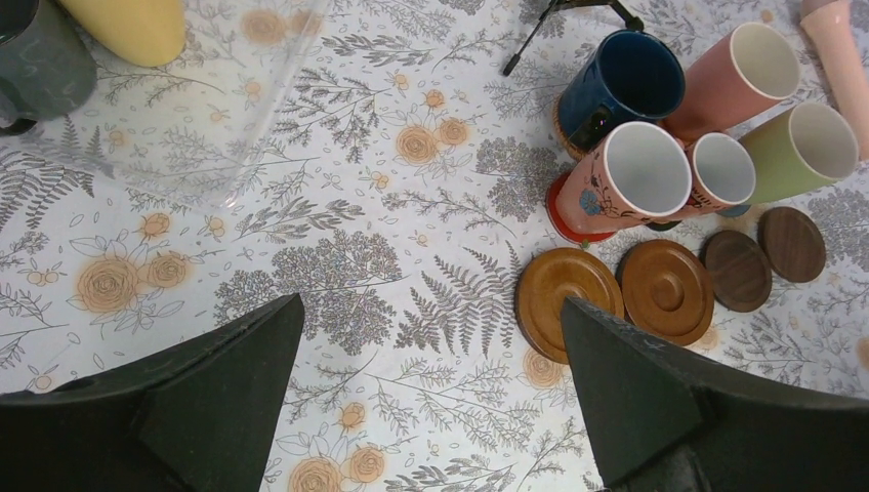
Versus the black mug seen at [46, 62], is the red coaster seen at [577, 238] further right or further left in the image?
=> Right.
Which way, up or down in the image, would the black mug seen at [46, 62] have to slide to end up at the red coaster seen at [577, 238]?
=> Down.
